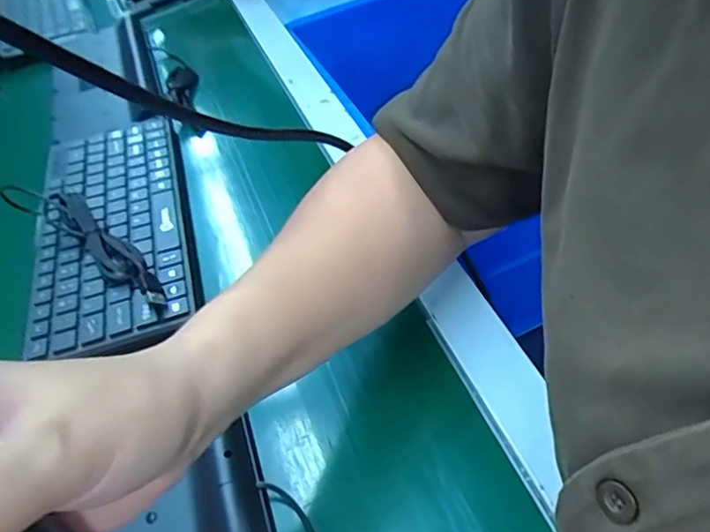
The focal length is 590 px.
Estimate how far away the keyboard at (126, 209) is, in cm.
52.3
